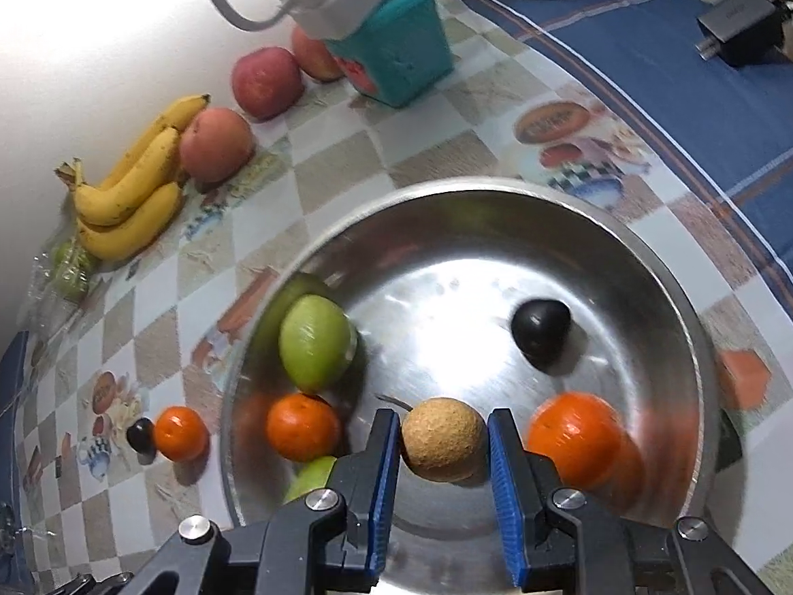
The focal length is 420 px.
the dark fruit at (540, 323) aperture needed (m) ... 0.026
the green fruit at (317, 339) span across (m) ... 0.041
camera-nearest of the green fruit at (317, 339) and the steel bowl at (431, 268) ... green fruit
lens-to-dark fruit at (540, 323) distance (m) ... 0.179
